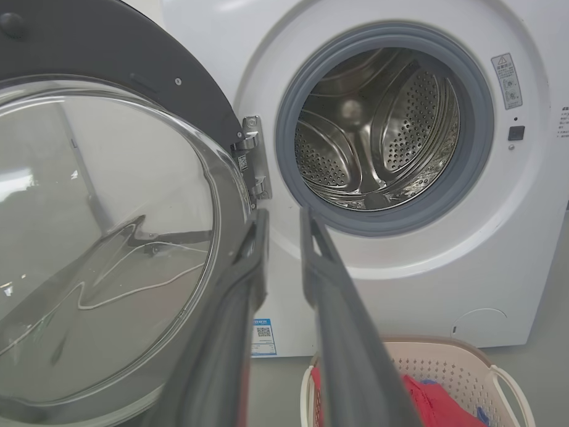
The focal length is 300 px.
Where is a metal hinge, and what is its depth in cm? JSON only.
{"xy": [249, 149], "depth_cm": 46.0}
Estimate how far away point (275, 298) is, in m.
0.588
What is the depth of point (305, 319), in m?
0.609
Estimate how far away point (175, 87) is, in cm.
33.4
